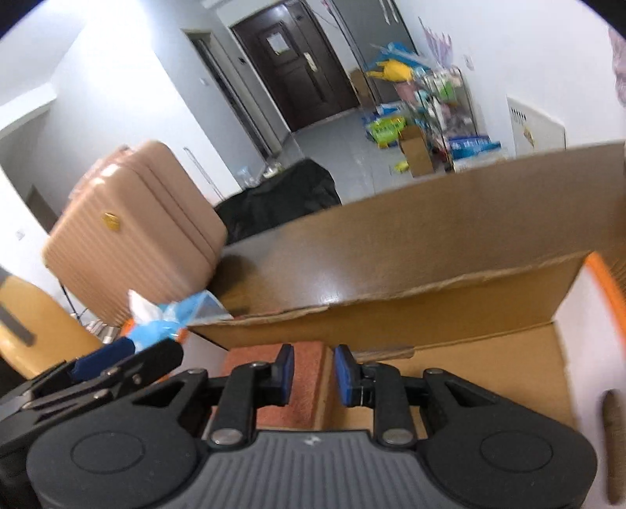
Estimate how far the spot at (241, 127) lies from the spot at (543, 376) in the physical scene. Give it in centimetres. Approx. 335.2 centimetres
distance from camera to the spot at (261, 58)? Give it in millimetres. Approx. 3232 millimetres
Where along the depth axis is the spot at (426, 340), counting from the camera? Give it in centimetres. Approx. 19.8 centimetres
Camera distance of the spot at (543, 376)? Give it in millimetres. Approx. 141 millimetres
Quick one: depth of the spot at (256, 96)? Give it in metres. Approx. 3.307 metres
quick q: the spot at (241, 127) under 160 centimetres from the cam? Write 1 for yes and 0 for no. 0
